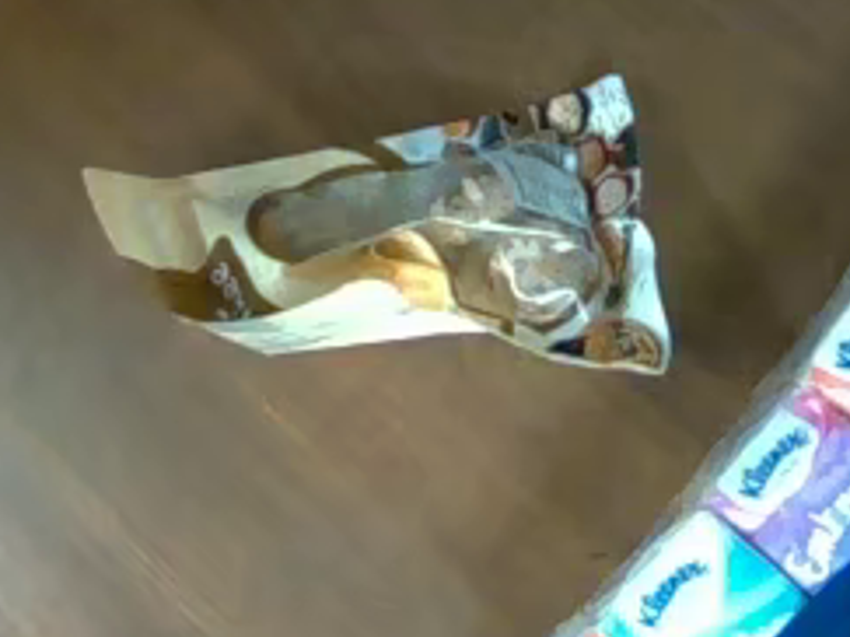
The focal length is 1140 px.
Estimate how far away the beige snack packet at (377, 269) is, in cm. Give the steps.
Real span ≈ 17.6 cm
Edges: (169, 307), (640, 222)
Span in the image = √((640 - 169)² + (307 - 222)²) = 479 px
Distance from the camera = focal length · real span / span in the image = 1140 · 17.6 / 479 = 41.9 cm
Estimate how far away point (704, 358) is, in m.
0.44
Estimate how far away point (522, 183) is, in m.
0.42
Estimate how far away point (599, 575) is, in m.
0.43
